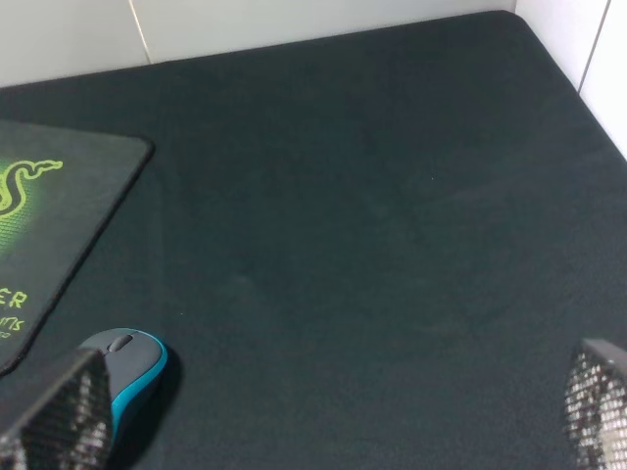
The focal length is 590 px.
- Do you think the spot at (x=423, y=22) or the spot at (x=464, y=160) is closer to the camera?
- From the camera's viewpoint, the closer of the spot at (x=423, y=22) and the spot at (x=464, y=160) is the spot at (x=464, y=160).
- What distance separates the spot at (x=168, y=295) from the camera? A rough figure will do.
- The spot at (x=168, y=295) appears at a camera distance of 0.44 m.
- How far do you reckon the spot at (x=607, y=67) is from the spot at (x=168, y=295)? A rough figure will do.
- The 3D distance between the spot at (x=607, y=67) and the spot at (x=168, y=295) comes to 0.42 m.
